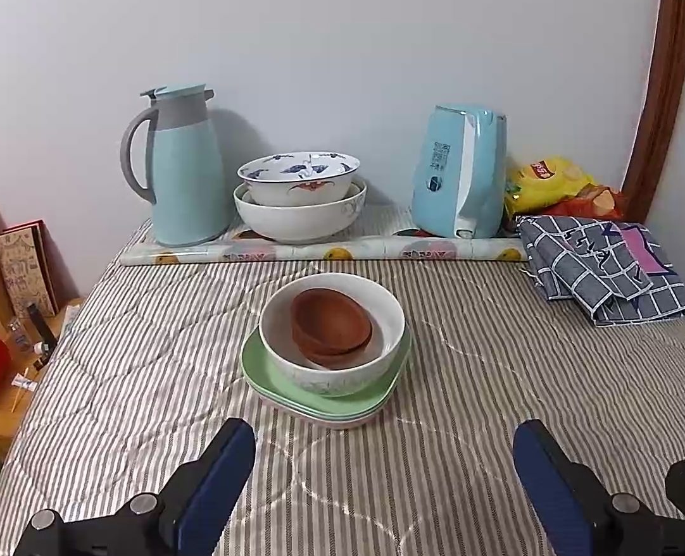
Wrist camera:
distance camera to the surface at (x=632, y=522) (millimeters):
55
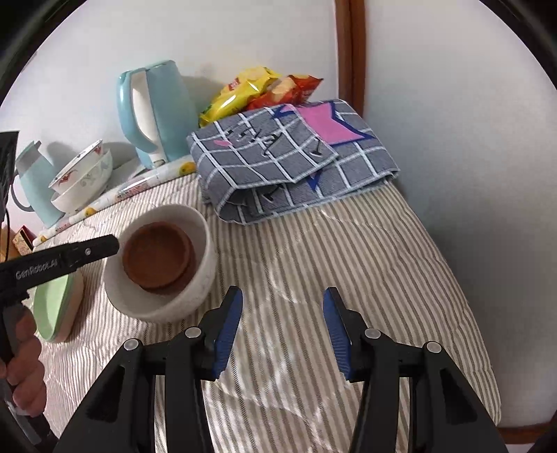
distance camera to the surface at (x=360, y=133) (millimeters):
274
